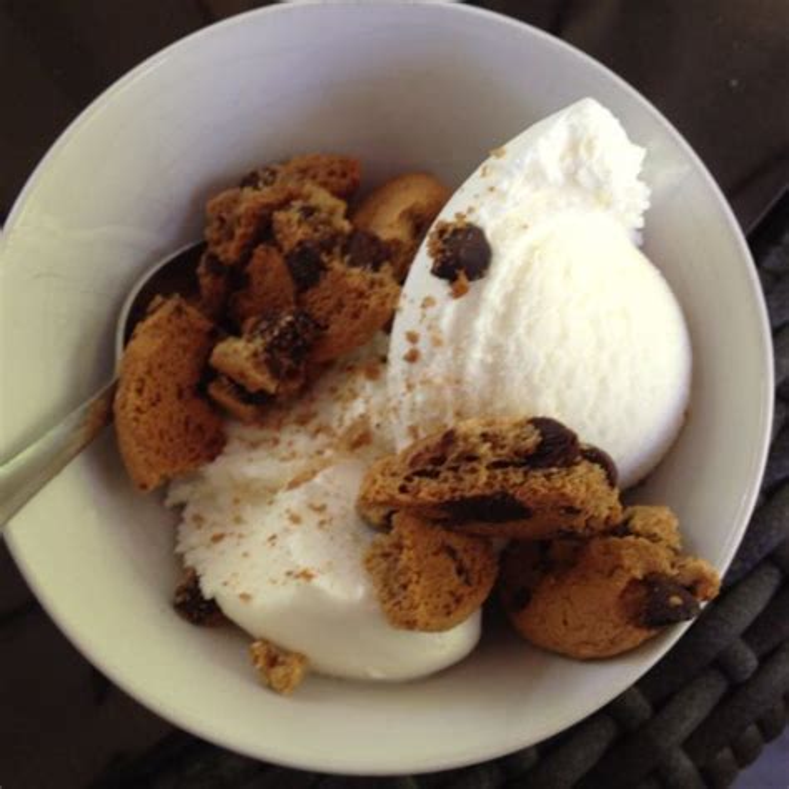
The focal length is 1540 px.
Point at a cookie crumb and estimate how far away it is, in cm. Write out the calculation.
Pixel: (458, 253)
Edge pixels: (451, 222), (466, 290)
Size in pixels = sqrt((466 - 451)**2 + (290 - 222)**2) = 70 px
Physical size ~ 1.3 cm
Distance = focal length * physical size / size in pixels = 1540 * 1.3 / 70 = 28.6 cm
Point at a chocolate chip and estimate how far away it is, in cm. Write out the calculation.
Pixel: (488, 508)
Edge pixels: (446, 508), (530, 510)
Size in pixels = sqrt((530 - 446)**2 + (510 - 508)**2) = 84 px
Physical size ~ 1.4 cm
Distance = focal length * physical size / size in pixels = 1540 * 1.4 / 84 = 25.7 cm
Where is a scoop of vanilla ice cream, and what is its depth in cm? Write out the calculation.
Pixel: (551, 303)
Edge pixels: (538, 413), (578, 104)
Size in pixels = sqrt((578 - 538)**2 + (413 - 104)**2) = 312 px
Physical size ~ 5.9 cm
Distance = focal length * physical size / size in pixels = 1540 * 5.9 / 312 = 29.1 cm
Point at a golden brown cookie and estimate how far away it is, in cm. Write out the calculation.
Pixel: (498, 481)
Edge pixels: (365, 478), (615, 485)
Size in pixels = sqrt((615 - 365)**2 + (485 - 478)**2) = 250 px
Physical size ~ 4.3 cm
Distance = focal length * physical size / size in pixels = 1540 * 4.3 / 250 = 26.5 cm
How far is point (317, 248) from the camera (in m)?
0.302
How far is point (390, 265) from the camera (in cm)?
30.7
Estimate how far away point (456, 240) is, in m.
0.286
